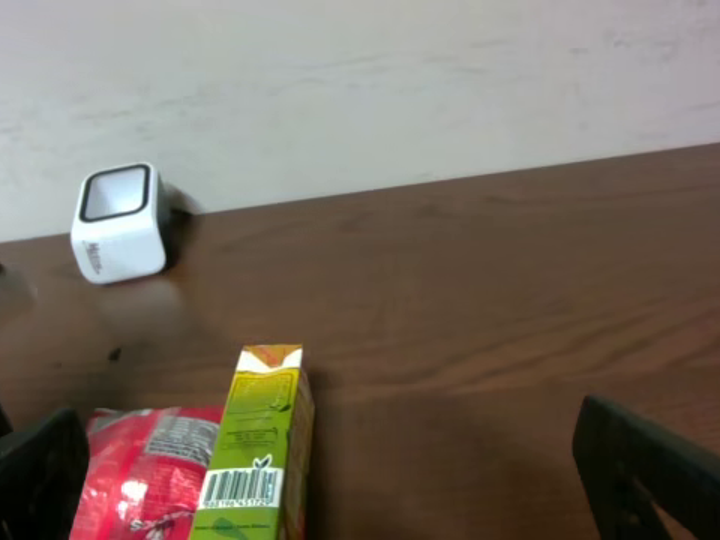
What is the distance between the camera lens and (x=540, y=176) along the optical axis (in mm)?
593

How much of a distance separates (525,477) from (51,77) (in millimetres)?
602

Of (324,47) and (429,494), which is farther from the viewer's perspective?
(324,47)

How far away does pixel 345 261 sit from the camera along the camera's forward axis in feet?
1.564

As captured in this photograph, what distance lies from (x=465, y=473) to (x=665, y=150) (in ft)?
1.729

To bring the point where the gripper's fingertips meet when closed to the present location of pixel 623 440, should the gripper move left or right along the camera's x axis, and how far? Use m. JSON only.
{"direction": "right", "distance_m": 0.051}

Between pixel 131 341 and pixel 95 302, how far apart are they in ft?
0.313

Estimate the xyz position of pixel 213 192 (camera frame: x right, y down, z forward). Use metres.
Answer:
(-0.186, -0.098, 0.604)

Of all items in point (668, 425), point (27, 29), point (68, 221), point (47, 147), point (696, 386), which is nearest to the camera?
point (668, 425)

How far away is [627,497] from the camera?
8.6cm

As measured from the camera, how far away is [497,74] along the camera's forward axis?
1.824 ft

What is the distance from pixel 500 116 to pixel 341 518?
1.578 ft

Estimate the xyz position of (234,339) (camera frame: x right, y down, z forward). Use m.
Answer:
(-0.103, 0.057, 0.391)

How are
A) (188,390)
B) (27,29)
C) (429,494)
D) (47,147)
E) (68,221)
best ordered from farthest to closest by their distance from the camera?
(68,221), (47,147), (27,29), (188,390), (429,494)

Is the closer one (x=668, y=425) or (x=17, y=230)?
(x=668, y=425)

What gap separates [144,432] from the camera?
0.267m

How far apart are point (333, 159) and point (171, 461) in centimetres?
42.1

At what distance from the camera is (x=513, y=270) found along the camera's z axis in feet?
1.424

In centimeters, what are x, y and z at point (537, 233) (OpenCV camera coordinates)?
(17.1, -3.6, 48.5)

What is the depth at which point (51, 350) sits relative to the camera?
404 millimetres

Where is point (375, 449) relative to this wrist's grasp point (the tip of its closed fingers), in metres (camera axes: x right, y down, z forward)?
(0.017, 0.072, 0.196)

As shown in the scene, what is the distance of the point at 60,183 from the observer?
583 millimetres

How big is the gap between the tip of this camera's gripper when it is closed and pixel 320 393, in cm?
24.4

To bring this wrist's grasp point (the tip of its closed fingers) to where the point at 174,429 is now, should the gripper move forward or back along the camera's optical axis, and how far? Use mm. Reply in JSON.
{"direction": "forward", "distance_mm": 173}

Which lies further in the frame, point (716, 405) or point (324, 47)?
point (324, 47)

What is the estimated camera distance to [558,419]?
11.71 inches

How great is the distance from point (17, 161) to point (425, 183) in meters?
0.507
